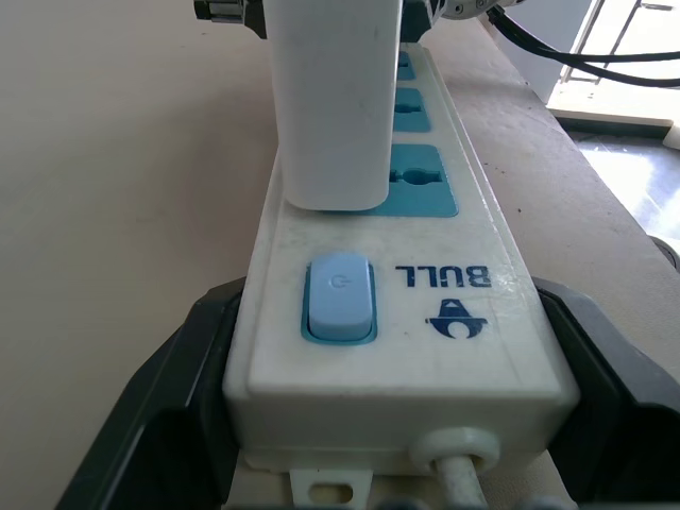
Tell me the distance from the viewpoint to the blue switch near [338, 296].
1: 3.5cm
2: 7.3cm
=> 2: 7.3cm
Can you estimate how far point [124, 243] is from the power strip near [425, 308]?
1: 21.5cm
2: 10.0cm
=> 2: 10.0cm
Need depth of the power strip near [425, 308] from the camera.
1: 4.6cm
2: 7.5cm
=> 2: 7.5cm
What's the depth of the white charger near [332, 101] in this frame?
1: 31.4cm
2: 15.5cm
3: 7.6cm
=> 3: 7.6cm
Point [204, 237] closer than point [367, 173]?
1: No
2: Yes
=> 1: No
